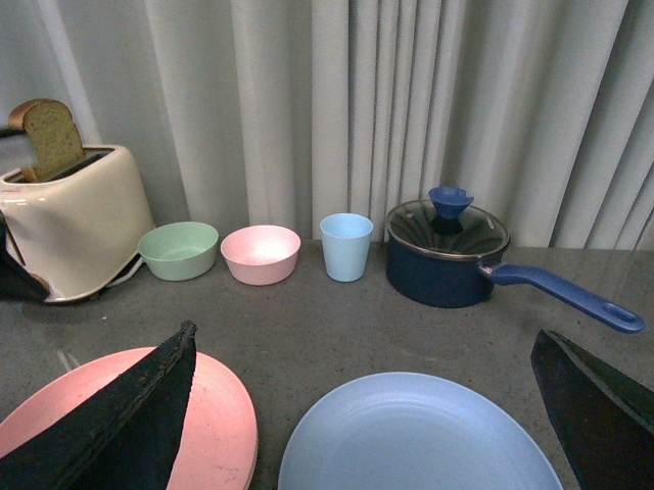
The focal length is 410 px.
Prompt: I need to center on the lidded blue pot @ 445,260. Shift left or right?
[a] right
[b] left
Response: a

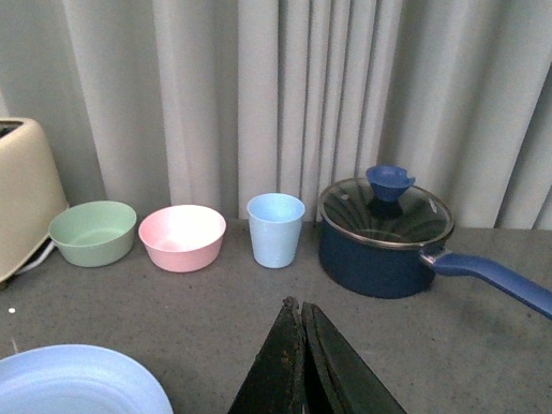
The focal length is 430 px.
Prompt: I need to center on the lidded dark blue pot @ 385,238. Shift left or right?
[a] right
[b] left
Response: a

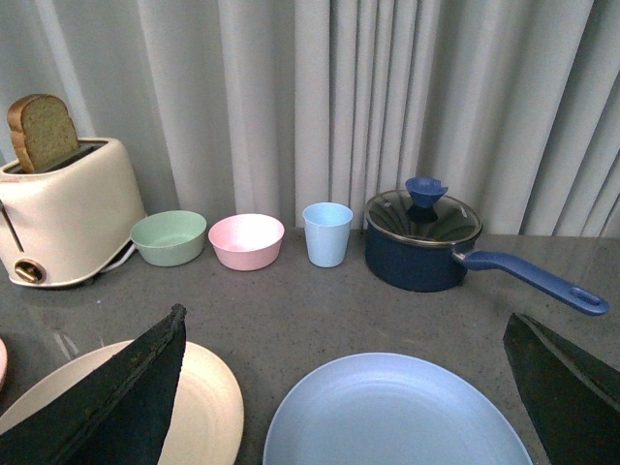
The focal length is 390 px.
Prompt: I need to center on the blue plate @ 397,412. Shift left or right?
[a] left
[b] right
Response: b

